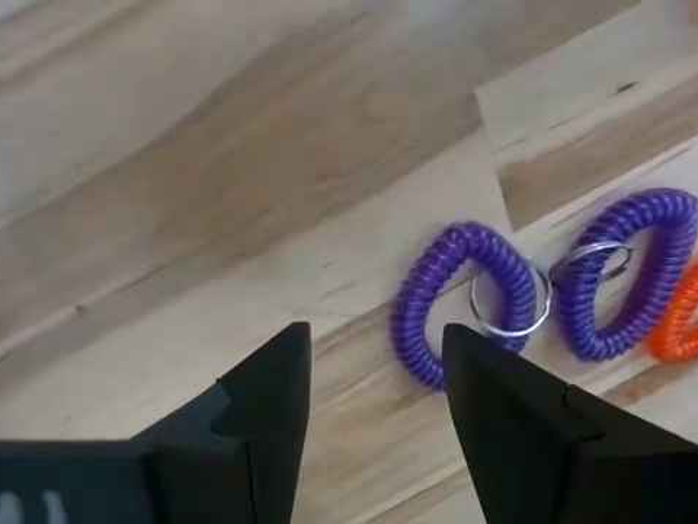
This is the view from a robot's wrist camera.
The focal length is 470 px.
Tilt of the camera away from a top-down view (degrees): 31 degrees
